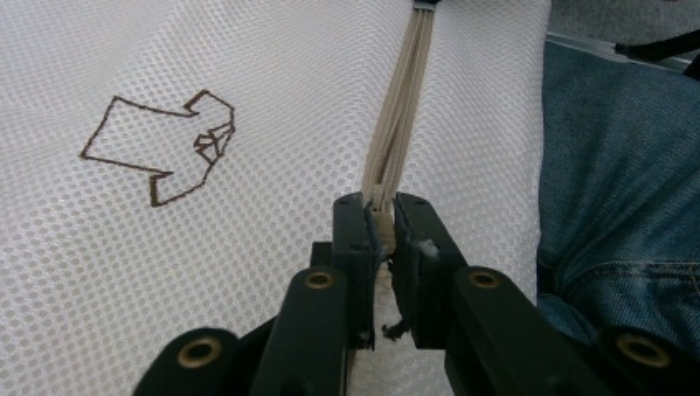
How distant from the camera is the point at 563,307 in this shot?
0.751 feet

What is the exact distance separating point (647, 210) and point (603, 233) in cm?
2.7

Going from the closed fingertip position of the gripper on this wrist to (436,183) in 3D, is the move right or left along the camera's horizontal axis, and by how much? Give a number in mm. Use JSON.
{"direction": "right", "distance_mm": 26}

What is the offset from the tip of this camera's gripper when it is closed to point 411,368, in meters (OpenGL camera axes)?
(0.008, -0.042, 0.011)

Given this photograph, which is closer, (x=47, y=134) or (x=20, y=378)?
(x=20, y=378)

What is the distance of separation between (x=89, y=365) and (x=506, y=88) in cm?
21.3

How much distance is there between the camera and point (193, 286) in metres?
0.139

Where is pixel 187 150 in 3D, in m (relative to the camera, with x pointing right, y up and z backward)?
(-0.076, 0.022, -0.166)

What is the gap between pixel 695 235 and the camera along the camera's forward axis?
0.202 metres

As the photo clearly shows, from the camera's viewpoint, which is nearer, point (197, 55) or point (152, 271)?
point (152, 271)

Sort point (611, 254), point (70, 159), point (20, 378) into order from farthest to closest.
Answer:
point (611, 254) > point (70, 159) > point (20, 378)

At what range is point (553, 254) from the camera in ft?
0.813

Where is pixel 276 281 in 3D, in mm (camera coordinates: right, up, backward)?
(-27, -30, -131)

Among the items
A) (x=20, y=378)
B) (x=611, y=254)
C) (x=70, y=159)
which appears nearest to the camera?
(x=20, y=378)

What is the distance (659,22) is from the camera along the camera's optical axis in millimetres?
949

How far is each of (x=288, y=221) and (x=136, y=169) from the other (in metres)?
0.075

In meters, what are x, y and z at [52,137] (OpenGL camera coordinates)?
(-0.138, 0.028, -0.164)

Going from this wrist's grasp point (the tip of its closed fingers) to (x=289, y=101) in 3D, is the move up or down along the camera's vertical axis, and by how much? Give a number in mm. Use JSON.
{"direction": "up", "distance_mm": 57}

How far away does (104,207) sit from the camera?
0.150 m

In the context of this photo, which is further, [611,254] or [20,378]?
[611,254]

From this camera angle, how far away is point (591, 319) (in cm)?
21.3

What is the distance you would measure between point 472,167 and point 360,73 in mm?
75

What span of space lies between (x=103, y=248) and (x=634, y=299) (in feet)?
0.871

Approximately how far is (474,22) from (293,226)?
6.05 inches

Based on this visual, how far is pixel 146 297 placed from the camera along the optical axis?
0.136 metres

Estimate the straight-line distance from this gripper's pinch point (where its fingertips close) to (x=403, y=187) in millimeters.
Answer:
34

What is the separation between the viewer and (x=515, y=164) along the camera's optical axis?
0.163 m
